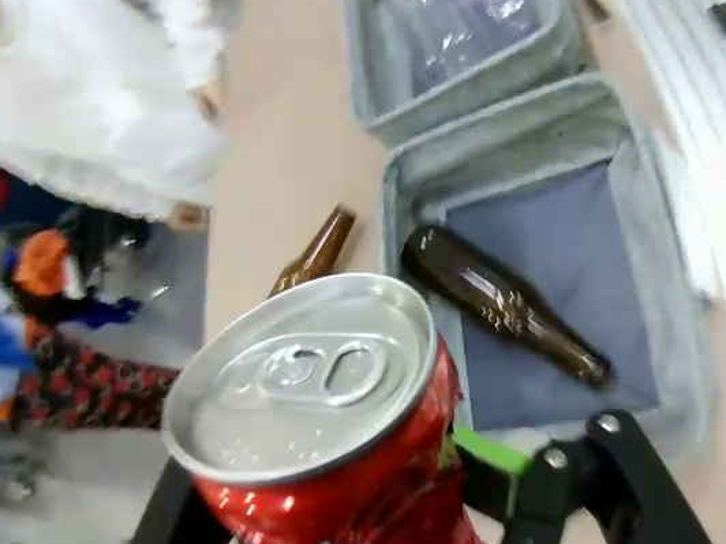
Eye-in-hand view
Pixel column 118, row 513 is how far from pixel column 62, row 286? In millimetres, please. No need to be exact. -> 1263
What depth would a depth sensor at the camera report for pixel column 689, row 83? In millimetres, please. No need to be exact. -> 471
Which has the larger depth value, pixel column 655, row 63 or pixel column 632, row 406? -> pixel column 655, row 63
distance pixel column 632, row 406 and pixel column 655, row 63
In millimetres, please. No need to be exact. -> 434
